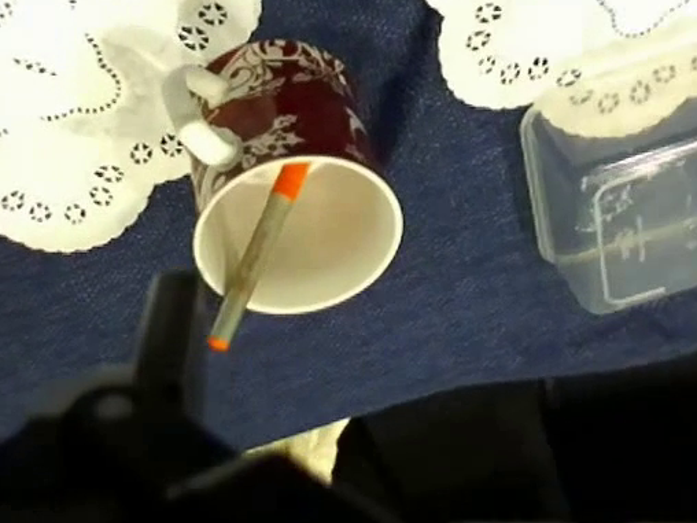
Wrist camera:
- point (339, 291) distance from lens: 465 millimeters
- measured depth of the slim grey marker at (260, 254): 438 millimeters
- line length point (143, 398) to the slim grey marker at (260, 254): 321 millimeters
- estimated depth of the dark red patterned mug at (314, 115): 425 millimeters
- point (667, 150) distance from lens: 483 millimeters
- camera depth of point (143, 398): 118 millimeters
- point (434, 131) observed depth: 521 millimeters
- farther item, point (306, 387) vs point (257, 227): point (306, 387)
